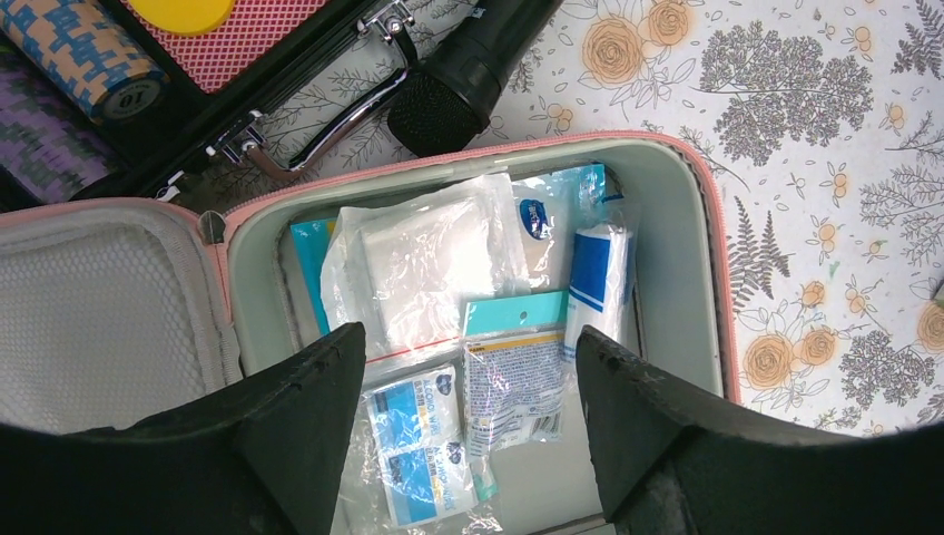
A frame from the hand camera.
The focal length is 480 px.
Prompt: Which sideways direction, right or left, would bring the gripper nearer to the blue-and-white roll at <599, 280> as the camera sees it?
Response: right

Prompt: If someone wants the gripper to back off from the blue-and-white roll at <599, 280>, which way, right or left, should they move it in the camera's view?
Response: left

